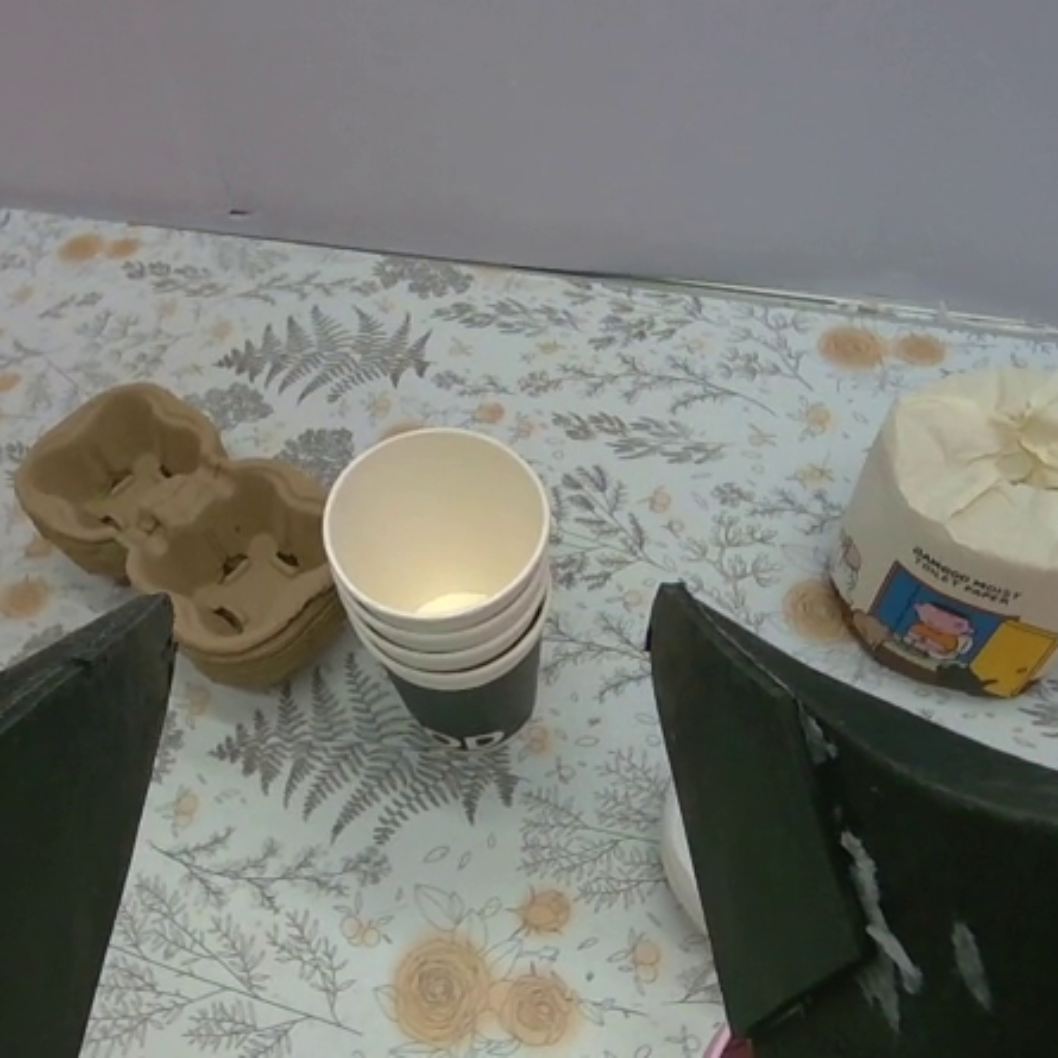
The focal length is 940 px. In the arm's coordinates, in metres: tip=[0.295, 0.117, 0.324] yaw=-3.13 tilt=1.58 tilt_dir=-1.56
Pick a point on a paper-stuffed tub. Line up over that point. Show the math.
Paper-stuffed tub: pixel (1014, 512)
Going straight down, the gripper lands at: (529, 1032)
Offset right in the image ≈ 0.211 m
Offset up in the image ≈ 0.156 m
Image right, in the arm's axes = (cos(yaw), sin(yaw)) = (cos(-3.13), sin(-3.13)) = (-1.000, -0.012)
Image up, in the arm's axes = (-sin(yaw), cos(yaw)) = (0.012, -1.000)
Move = offset right × image right + offset up × image up = 0.211 × (-1.000, -0.012) + 0.156 × (0.012, -1.000) = (-0.209, -0.159) m
Target = tip + move = (0.295, 0.117) + (-0.209, -0.159) = (0.086, -0.042) m
Length of the move = √((-0.209)² + (-0.159)²) = 0.263 m
Already lined up (within 0.02 m)? 0.263 ≥ 0.02, so no
